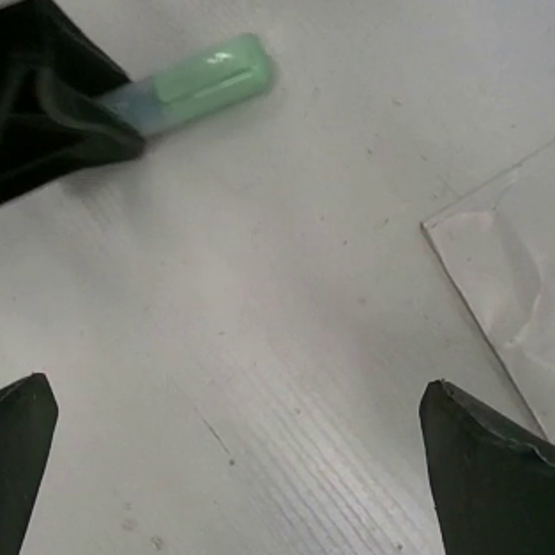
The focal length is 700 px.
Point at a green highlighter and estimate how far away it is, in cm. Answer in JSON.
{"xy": [232, 71], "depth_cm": 27.4}
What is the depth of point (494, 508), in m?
0.105
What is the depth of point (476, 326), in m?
0.251
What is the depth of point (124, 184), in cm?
30.6
